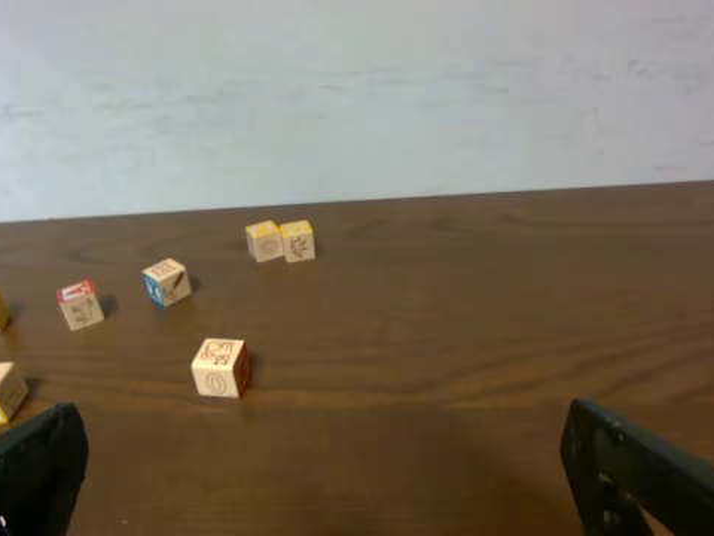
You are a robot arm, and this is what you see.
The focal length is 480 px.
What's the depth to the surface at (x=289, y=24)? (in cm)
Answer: I'd say 50.1 centimeters.
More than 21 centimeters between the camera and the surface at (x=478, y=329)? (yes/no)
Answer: Yes.
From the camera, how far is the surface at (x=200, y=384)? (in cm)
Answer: It's about 32.6 centimeters away.
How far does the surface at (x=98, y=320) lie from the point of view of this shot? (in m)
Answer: 0.414 meters, roughly.
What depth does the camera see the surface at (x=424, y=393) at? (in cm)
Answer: I'd estimate 33.0 centimeters.
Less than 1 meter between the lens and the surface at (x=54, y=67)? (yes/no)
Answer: Yes.
